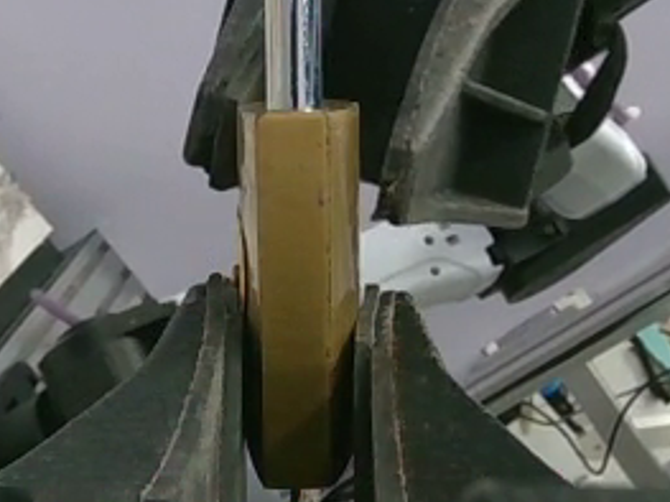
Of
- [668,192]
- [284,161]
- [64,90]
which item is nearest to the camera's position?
[284,161]

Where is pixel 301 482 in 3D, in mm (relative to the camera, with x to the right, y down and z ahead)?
(-4, 29, 128)

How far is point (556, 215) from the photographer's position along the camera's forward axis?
1.863 ft

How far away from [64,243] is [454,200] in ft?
2.293

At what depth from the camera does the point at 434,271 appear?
0.575 m

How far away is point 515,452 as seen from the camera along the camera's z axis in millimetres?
86

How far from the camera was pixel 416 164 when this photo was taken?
0.159m

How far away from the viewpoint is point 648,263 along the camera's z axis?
2.691ft

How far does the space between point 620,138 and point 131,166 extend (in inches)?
17.33

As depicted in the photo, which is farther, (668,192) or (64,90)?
(64,90)

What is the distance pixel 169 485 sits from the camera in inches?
3.06

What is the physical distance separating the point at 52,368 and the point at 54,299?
0.794 feet

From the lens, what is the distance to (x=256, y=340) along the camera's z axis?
12.3 cm

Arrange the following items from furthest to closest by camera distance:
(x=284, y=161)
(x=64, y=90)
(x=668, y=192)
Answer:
(x=64, y=90)
(x=668, y=192)
(x=284, y=161)

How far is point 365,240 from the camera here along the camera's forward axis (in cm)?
57.7

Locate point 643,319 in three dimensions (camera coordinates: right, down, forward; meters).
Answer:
(0.252, 0.056, 0.815)

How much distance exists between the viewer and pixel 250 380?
0.365 ft

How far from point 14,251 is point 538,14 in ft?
2.008

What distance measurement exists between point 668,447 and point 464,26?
2.554 feet

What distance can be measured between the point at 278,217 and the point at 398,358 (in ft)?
0.076

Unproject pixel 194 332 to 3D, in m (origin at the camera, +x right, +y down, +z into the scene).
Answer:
(-0.017, 0.010, 0.121)
